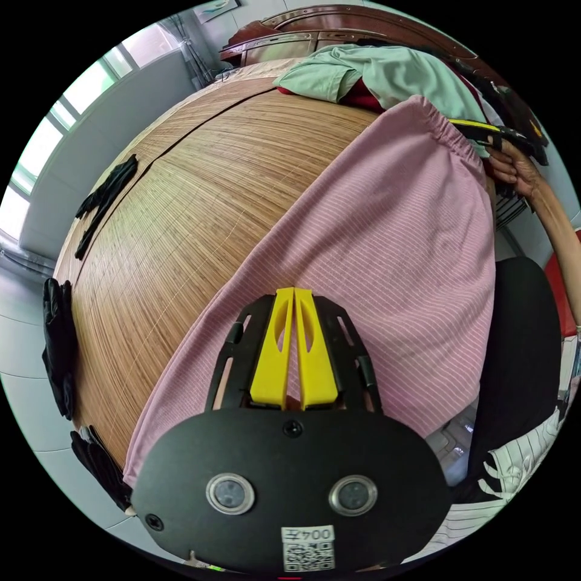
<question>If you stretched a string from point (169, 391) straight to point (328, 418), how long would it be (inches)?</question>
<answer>9.0 inches</answer>
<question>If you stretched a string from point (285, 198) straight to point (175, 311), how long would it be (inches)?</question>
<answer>9.0 inches</answer>
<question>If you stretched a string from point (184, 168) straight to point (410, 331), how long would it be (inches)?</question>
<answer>20.5 inches</answer>
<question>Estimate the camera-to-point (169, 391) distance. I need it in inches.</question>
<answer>6.7 inches</answer>
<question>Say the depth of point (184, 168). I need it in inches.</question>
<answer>11.3 inches</answer>
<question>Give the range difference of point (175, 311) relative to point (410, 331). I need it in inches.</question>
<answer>2.8 inches</answer>
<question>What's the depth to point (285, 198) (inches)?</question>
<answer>8.8 inches</answer>
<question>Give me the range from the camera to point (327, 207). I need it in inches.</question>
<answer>7.2 inches</answer>
